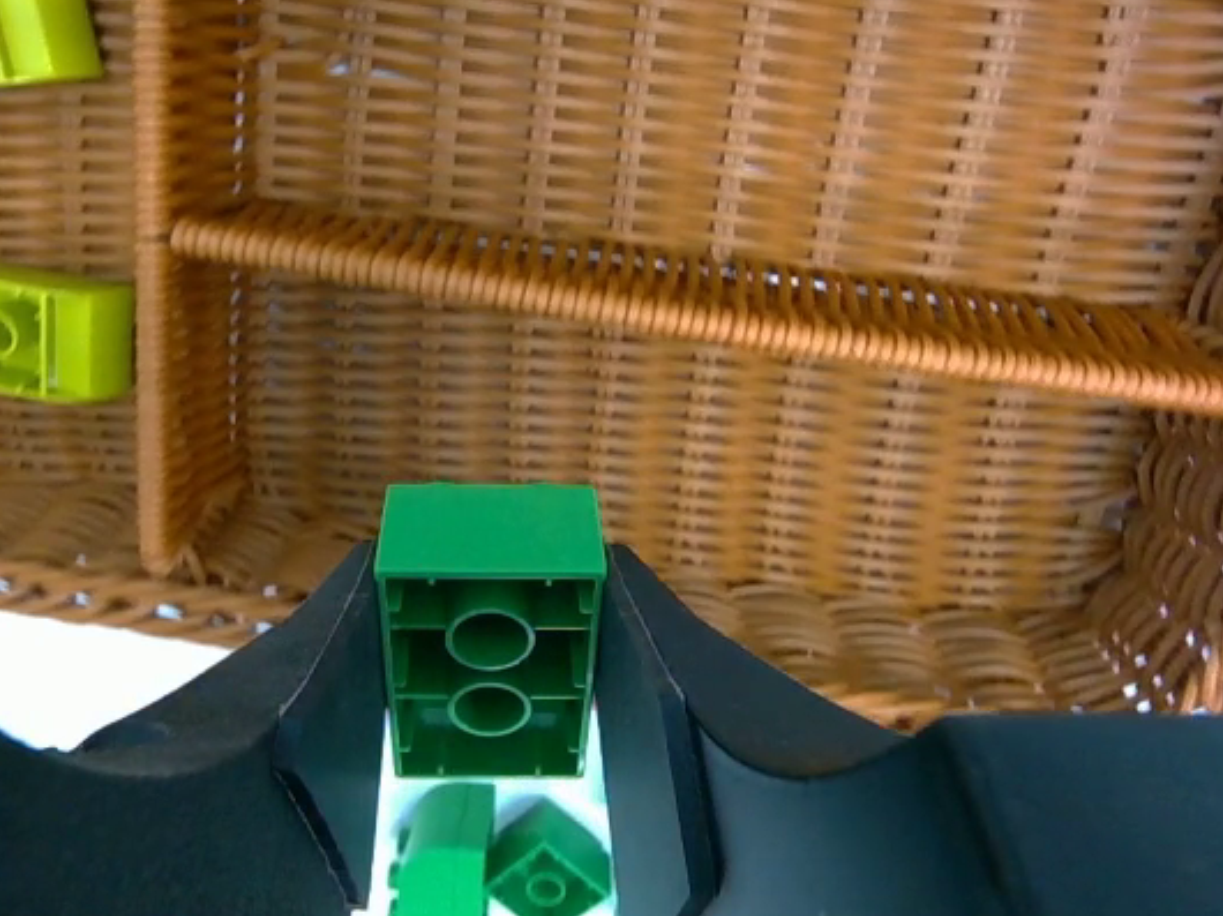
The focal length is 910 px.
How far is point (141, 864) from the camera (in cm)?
4.7
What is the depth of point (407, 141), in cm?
24.1
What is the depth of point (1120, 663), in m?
0.24
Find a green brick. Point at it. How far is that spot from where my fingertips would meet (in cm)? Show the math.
Where the fingertips would meet: at (490, 558), depth ≈ 14.9 cm
Green brick: at (488, 571), depth ≈ 11.8 cm
Ahead = object depth - fingertip depth = 11.8 - 14.9 = -3.1 cm
Right of the fingertips ≈ 0.0 cm
Down from the fingertips ≈ -0.3 cm
Distance = √(ahead² + right² + down²) = √((-3.1)² + 0.0² + (-0.3)²) = 3.1 cm
